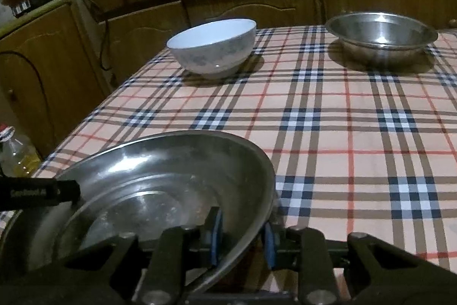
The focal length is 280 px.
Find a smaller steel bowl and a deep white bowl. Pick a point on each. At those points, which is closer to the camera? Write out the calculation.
Smaller steel bowl: pixel (394, 46), depth ≈ 29.3 cm
Deep white bowl: pixel (212, 50), depth ≈ 33.1 cm
Comparison: 29.3 < 33.1
Closer: smaller steel bowl
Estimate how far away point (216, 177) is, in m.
0.20
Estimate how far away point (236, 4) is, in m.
0.70
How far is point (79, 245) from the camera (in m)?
0.17
